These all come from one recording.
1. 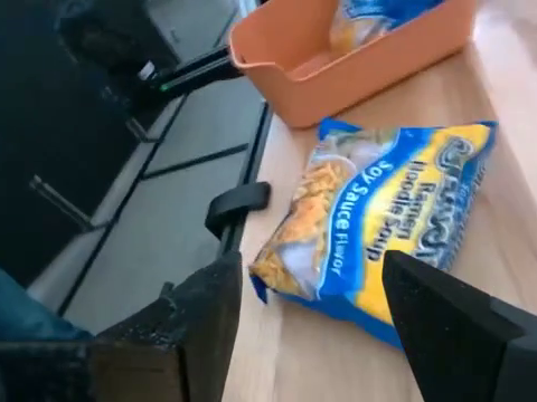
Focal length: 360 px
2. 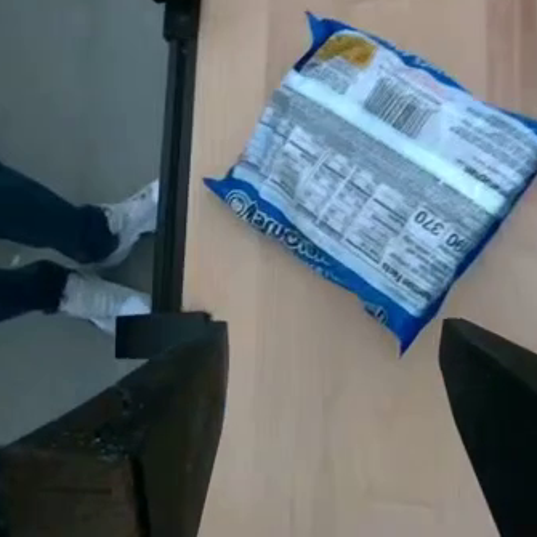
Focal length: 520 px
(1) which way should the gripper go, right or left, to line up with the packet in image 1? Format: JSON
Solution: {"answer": "right"}
